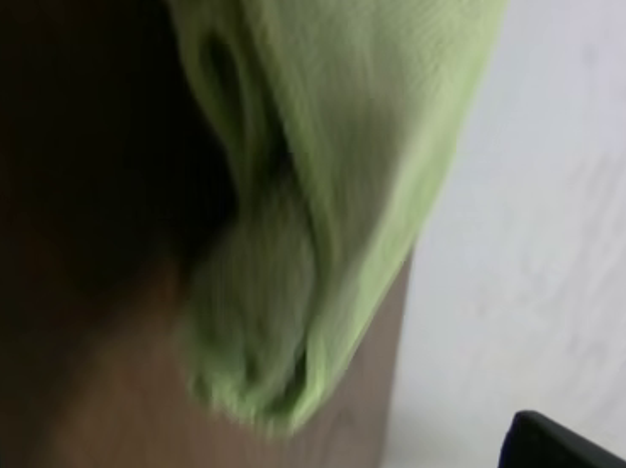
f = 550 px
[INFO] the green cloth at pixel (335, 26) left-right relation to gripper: right
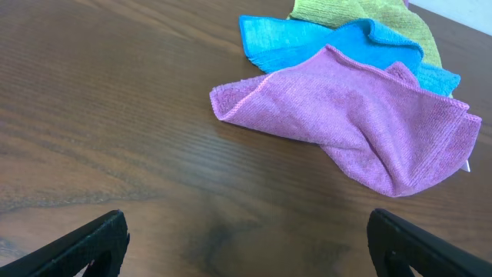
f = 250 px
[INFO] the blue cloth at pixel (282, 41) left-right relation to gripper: right
